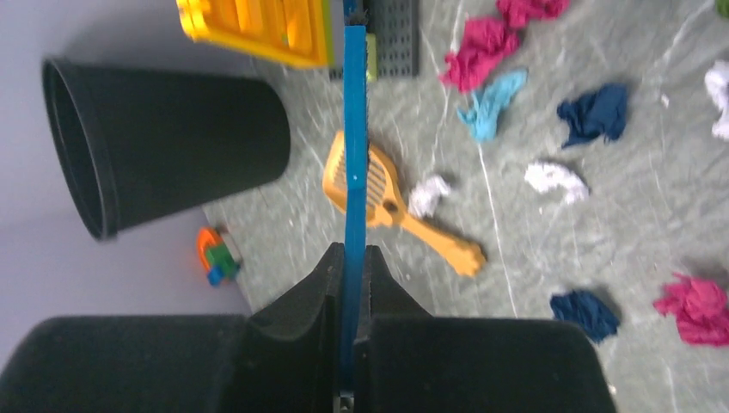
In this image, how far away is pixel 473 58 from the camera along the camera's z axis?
0.340 m

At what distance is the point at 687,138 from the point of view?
0.890 ft

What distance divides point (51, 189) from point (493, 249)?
31.52 inches

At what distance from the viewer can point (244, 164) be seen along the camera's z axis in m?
0.553

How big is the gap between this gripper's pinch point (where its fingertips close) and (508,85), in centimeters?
26.9

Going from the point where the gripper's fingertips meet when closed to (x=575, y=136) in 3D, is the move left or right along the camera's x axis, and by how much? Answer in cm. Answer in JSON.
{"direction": "right", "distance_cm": 17.3}

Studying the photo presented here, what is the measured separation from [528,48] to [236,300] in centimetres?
82.9

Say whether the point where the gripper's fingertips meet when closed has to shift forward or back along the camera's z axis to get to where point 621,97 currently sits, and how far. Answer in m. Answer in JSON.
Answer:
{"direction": "forward", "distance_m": 0.133}

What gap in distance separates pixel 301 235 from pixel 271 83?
25.6cm

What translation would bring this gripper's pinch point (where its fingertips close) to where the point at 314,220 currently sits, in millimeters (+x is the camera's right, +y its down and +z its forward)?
(-88, 7, 463)

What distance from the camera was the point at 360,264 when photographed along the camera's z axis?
11.8 centimetres

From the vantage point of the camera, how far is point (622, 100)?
0.931 ft

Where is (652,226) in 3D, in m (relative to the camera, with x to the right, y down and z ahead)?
(0.228, 0.018, 0.298)

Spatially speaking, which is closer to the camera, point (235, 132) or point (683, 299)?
point (683, 299)

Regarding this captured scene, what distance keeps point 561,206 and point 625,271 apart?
0.075 metres

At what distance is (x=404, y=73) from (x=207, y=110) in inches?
10.67

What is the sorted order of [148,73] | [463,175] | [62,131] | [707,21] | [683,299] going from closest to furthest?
[707,21]
[683,299]
[463,175]
[148,73]
[62,131]

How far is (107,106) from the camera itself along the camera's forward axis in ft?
1.343

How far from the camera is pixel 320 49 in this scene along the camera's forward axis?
36.2 cm

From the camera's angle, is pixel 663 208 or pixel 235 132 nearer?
pixel 663 208

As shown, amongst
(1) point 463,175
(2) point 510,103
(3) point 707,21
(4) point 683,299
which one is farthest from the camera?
(1) point 463,175

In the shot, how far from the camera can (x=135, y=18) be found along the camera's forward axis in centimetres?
48.4

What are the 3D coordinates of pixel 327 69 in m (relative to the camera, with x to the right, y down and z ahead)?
(-0.060, -0.185, 0.509)

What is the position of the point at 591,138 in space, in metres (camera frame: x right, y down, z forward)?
(0.179, -0.053, 0.301)

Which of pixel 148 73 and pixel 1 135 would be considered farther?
pixel 1 135

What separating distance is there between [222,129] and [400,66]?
260mm

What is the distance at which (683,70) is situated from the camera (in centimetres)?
26.4
